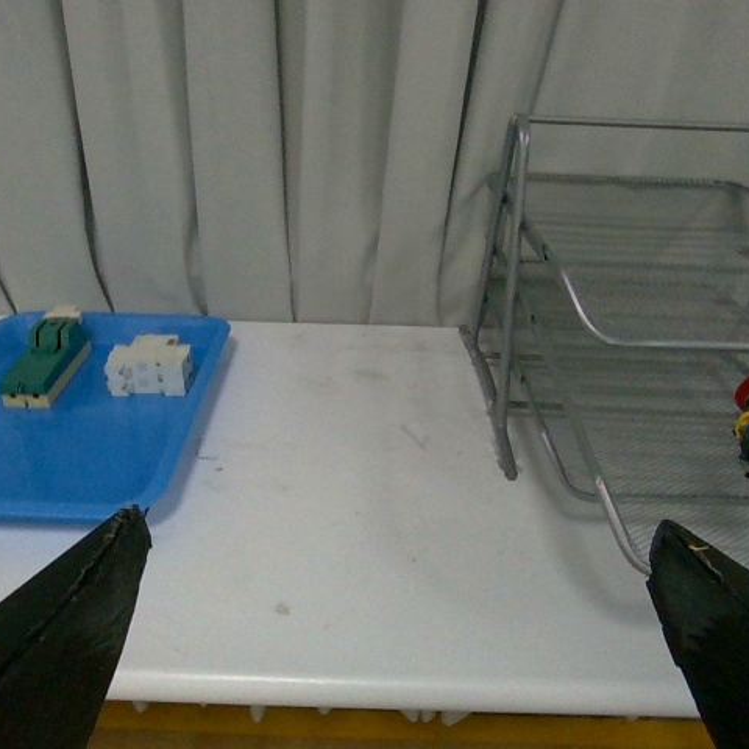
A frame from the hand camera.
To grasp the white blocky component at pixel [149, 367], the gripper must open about three inches.
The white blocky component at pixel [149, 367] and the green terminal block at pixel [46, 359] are four inches apart.
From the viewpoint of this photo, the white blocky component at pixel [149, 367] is twenty-three inches away.
